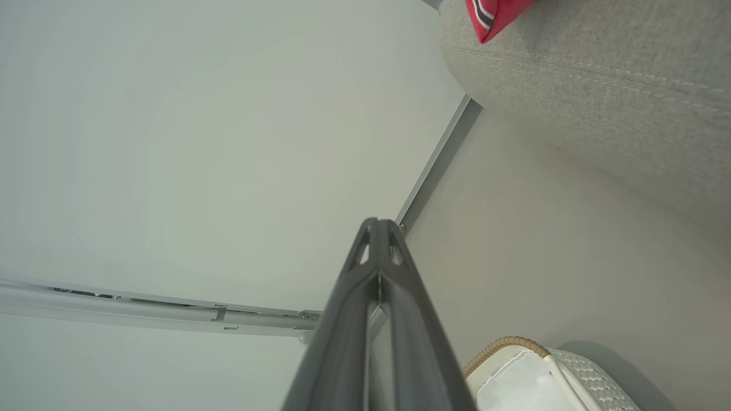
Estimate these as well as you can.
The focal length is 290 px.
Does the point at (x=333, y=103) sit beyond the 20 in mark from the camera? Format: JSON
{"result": true}
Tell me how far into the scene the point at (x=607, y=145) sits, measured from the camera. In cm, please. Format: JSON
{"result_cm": 19.8}
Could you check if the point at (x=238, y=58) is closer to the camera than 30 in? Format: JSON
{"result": true}
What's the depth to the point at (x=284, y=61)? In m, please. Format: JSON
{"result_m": 0.599}
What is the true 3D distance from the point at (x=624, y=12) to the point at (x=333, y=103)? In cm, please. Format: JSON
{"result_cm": 57.1}
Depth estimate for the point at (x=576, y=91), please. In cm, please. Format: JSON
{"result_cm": 19.4}
